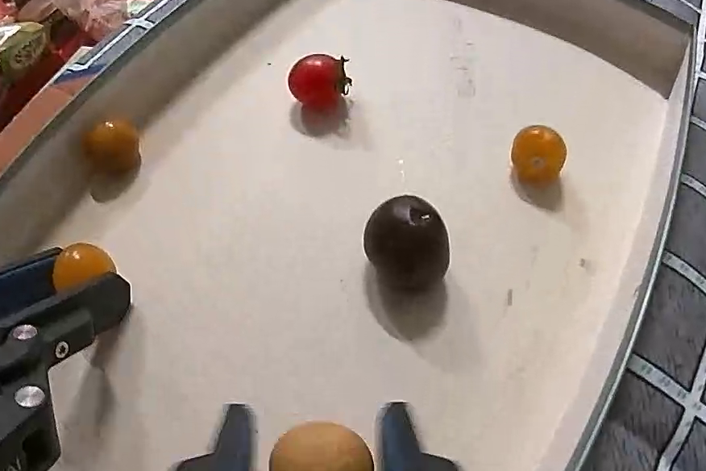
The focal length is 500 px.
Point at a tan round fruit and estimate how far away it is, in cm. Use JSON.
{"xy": [318, 467], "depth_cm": 10.2}
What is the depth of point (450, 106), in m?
0.18
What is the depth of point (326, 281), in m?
0.16
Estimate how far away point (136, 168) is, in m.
0.19
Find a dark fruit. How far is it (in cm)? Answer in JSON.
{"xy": [408, 244], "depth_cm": 13.5}
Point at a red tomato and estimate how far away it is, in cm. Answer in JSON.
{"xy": [318, 81], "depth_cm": 17.4}
